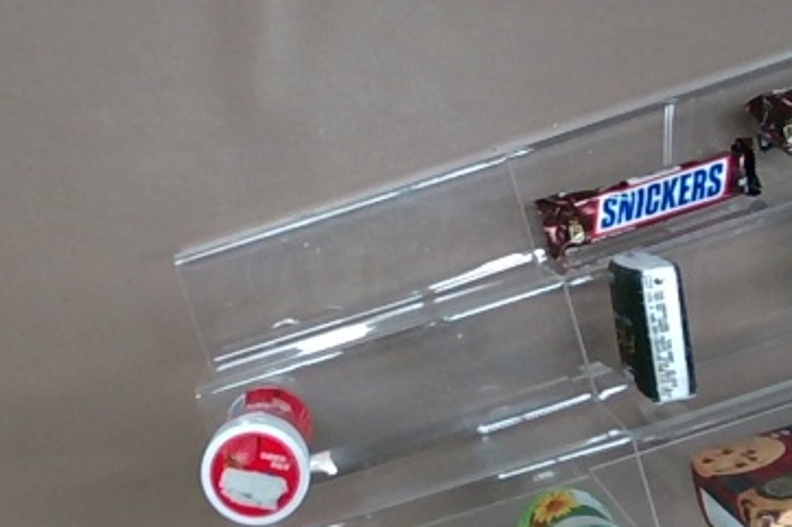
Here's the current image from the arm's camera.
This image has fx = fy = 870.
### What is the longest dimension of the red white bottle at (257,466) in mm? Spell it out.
seventy-two millimetres

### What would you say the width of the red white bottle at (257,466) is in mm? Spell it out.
fifty-one millimetres

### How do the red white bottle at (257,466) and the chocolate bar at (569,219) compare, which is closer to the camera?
the red white bottle

